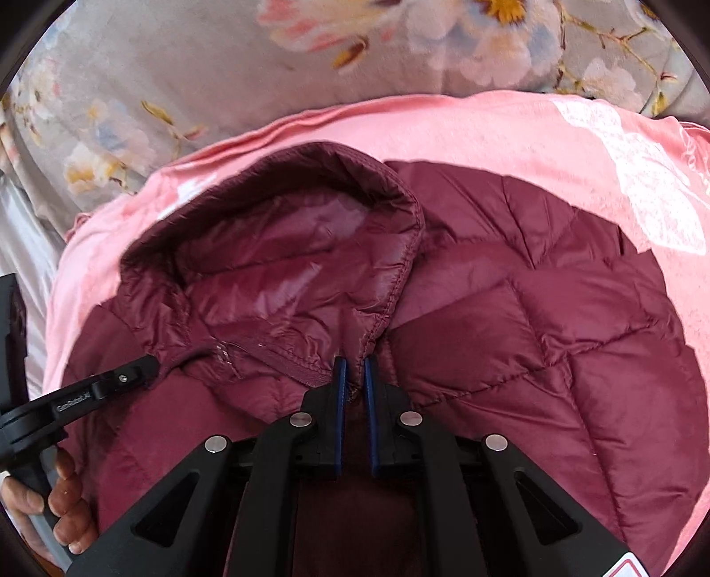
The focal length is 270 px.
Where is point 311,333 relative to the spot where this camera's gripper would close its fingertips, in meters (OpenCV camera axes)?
(-0.024, -0.019, 0.007)

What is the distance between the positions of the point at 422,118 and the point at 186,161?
0.371m

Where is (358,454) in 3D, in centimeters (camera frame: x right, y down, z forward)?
(0.1, 6.0, 9.4)

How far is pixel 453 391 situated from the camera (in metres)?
0.098

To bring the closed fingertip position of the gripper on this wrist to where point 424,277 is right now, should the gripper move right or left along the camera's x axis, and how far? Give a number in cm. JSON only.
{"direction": "right", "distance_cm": 3.2}

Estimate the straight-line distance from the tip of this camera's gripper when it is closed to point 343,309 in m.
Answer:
0.033

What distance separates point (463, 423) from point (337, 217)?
141mm

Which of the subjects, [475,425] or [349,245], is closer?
[475,425]

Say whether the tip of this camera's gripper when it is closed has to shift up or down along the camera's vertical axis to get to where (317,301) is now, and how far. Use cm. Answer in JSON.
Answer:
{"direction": "up", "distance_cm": 3.5}

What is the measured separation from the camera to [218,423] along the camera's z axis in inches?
4.21

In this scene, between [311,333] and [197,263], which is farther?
[197,263]

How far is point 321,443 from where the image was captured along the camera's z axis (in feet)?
0.233

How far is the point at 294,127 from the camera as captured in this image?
313mm

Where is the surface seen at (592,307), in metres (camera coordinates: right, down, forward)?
(0.097, 0.004, 0.083)

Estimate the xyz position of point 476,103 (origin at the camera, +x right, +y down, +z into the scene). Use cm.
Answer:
(14.7, -23.9, 25.1)

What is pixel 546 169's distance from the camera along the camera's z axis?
0.533ft

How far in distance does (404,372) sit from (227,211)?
17.0cm

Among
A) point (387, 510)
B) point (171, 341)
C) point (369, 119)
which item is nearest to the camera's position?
point (387, 510)

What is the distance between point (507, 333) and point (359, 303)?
6.8 centimetres

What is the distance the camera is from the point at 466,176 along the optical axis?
153 mm

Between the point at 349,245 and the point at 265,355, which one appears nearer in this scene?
the point at 265,355

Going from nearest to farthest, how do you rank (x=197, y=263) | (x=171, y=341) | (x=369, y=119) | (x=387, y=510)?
(x=387, y=510), (x=171, y=341), (x=197, y=263), (x=369, y=119)

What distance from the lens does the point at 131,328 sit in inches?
7.34

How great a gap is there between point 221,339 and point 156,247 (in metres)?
0.124

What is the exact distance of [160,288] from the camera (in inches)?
7.70

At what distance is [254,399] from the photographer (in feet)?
0.404

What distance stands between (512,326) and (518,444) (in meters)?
0.048
